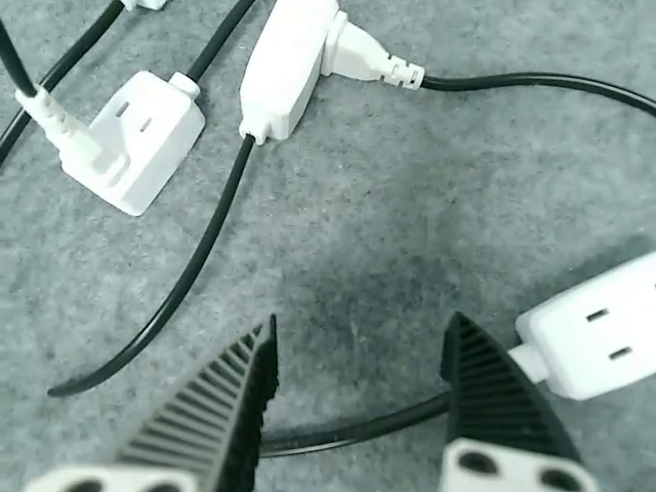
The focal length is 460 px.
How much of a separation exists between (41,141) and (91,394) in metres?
0.108

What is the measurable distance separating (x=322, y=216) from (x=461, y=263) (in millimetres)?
53

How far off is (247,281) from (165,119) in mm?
67

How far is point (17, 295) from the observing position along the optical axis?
0.590 feet

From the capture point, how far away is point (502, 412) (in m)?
0.086

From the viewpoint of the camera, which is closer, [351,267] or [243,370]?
[243,370]

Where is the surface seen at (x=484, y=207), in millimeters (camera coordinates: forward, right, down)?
(167, 57, -14)

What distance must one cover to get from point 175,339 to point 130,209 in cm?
5.2

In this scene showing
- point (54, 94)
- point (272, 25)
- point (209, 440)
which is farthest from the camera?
point (54, 94)

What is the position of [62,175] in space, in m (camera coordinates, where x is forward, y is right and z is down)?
(0.191, -0.109, -0.029)

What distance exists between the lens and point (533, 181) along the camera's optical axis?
167 mm

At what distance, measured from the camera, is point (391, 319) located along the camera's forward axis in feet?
0.531

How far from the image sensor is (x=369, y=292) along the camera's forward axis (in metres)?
0.165

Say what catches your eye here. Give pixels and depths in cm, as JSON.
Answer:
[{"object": "white outlet socket", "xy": [599, 339], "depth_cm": 13.5}]

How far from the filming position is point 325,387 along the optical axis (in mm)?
159

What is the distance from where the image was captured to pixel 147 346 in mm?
170

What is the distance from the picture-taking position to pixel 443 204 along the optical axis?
6.65 inches
